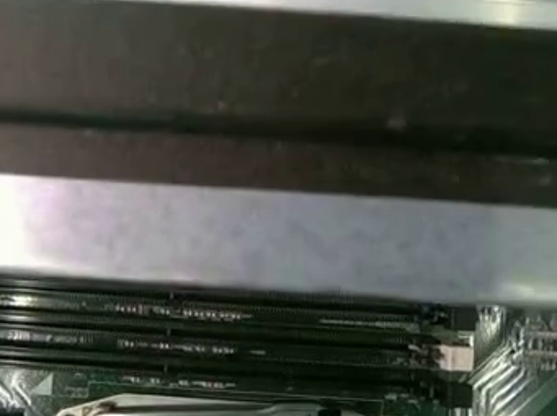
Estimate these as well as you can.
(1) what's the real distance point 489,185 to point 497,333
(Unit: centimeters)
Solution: about 16.2 centimeters
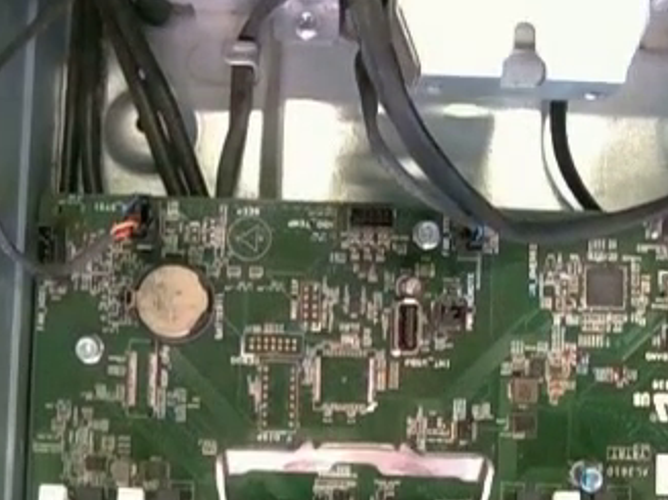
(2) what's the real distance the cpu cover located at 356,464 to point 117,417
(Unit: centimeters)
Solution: about 6.8 centimeters
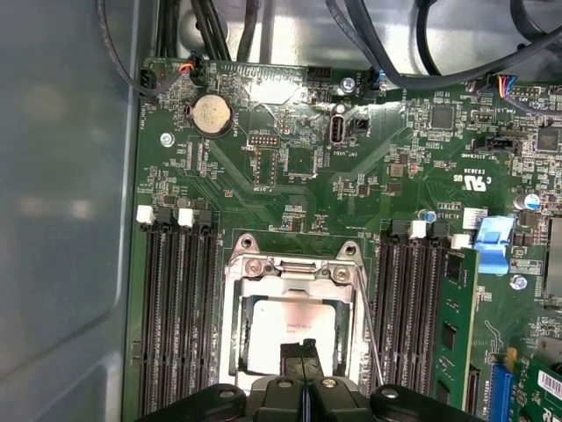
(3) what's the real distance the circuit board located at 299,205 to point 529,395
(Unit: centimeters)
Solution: about 14.4 centimeters
